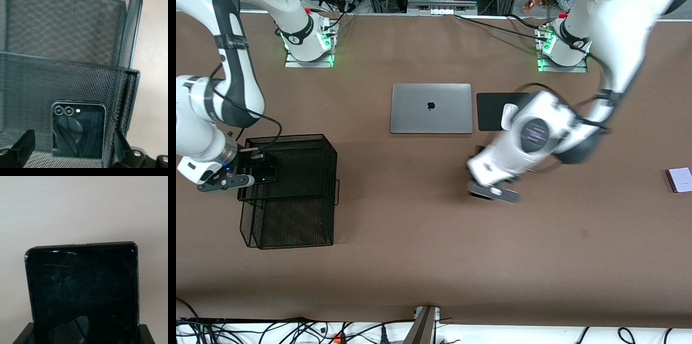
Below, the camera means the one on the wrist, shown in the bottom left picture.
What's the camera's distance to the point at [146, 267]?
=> Roughly 31.8 centimeters.
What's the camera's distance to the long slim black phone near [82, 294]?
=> Roughly 13.3 centimeters.
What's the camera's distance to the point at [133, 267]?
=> Roughly 12.4 centimeters.
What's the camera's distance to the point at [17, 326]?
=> Roughly 31.9 centimeters.
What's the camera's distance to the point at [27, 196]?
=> Roughly 28.7 centimeters.
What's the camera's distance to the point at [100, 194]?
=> Roughly 29.4 centimeters.
